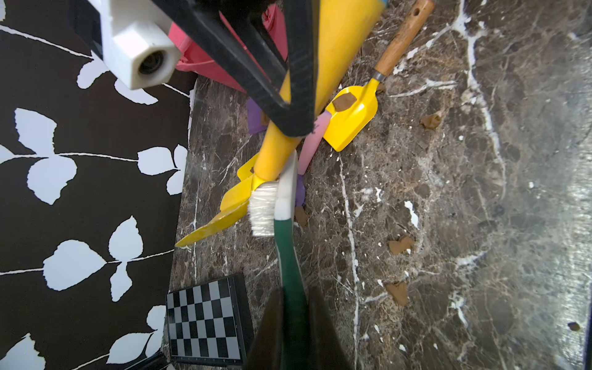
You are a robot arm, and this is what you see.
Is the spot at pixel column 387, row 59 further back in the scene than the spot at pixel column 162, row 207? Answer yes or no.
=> no
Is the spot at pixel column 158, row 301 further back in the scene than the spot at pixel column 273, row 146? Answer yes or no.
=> yes
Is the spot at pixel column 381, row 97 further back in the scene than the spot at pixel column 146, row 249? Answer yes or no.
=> no
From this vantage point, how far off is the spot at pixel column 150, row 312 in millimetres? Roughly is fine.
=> 585 mm
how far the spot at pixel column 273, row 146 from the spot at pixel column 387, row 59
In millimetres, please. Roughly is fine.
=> 235 mm
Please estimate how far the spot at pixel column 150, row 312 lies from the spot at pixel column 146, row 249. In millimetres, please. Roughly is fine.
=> 172 mm
